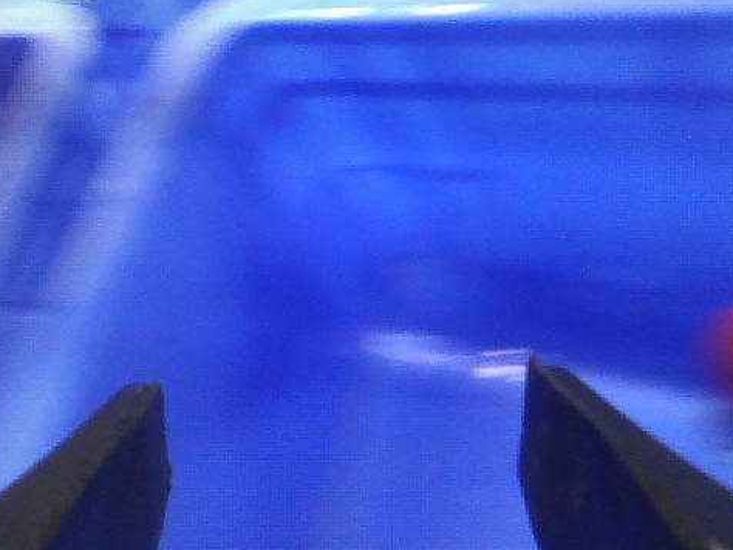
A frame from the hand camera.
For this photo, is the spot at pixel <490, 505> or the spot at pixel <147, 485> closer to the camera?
spot at pixel <147, 485>
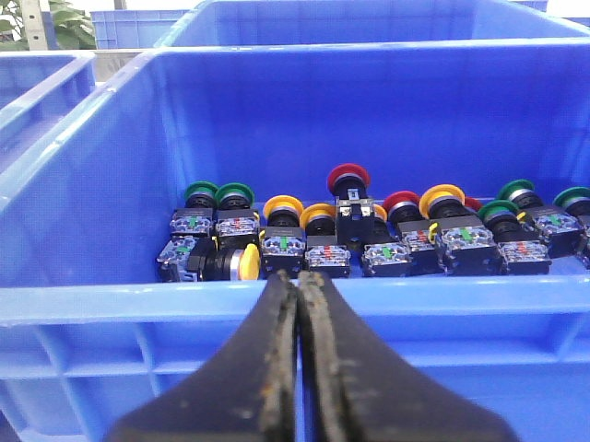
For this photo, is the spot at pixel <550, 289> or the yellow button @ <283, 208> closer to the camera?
spot at pixel <550, 289>
